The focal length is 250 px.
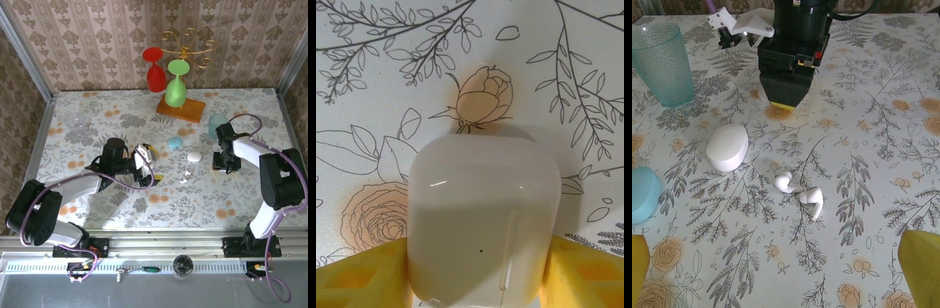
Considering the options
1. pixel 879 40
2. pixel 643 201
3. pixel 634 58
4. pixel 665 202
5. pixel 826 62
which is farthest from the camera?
pixel 879 40

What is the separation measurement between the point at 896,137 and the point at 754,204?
0.606ft

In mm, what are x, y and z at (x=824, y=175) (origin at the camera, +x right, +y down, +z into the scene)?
(41, 23, 273)

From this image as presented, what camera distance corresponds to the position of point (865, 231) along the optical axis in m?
0.23

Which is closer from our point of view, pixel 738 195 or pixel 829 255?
pixel 829 255

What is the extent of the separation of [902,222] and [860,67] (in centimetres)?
26.6

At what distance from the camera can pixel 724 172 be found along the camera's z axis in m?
0.28

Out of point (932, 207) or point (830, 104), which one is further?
point (830, 104)

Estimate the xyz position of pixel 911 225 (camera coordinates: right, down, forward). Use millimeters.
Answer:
(113, 65, 233)

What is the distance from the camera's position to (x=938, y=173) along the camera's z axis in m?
0.27

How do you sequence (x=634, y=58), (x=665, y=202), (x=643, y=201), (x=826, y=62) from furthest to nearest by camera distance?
(x=826, y=62), (x=634, y=58), (x=665, y=202), (x=643, y=201)

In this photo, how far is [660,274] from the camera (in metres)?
0.21

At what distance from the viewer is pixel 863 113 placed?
336 millimetres

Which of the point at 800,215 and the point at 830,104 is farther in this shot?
the point at 830,104

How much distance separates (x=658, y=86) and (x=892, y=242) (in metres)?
0.33

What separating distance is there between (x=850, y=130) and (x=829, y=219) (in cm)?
12.5

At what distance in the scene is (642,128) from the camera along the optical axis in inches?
13.33

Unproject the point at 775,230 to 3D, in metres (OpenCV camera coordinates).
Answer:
(-0.010, 0.071, 0.234)

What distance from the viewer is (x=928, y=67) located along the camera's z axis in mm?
399

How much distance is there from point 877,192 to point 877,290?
0.303 ft

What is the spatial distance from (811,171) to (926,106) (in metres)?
0.19

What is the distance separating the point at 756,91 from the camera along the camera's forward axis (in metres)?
0.38

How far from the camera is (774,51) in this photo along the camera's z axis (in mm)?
259
